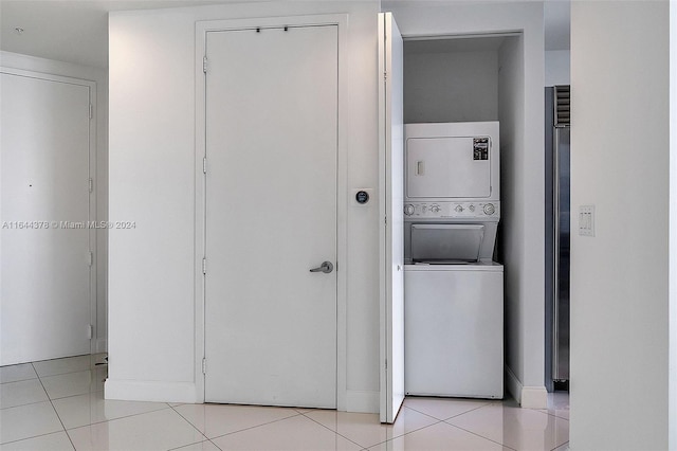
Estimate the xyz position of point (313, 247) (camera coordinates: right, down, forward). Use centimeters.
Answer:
(-15, 13, 316)

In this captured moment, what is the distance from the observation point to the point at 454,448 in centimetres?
259

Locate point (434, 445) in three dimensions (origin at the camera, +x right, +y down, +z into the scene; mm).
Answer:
(474, 1087, 2625)

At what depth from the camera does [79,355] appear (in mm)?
4453

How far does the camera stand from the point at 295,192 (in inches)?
125

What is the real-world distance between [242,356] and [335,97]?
5.41 ft

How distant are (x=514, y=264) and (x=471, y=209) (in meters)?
0.46

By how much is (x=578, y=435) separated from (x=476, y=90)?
2.65 meters

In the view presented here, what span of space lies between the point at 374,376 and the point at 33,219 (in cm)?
305

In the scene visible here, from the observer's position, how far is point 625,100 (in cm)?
170

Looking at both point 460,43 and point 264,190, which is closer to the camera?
point 264,190

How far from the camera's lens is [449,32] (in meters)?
3.26

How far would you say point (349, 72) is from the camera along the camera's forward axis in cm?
311

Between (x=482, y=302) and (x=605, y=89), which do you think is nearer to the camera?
(x=605, y=89)

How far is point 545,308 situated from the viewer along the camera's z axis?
350 cm

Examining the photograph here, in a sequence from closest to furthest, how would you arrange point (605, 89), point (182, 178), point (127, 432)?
point (605, 89) → point (127, 432) → point (182, 178)

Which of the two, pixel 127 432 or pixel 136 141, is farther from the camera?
pixel 136 141

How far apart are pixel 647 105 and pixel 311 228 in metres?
1.96

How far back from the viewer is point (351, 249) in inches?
123

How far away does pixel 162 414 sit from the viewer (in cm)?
305

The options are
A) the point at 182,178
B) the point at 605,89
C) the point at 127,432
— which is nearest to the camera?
the point at 605,89

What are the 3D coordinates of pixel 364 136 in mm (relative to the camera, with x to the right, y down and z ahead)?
(152, -523, 3104)

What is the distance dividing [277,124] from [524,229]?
1.62 metres
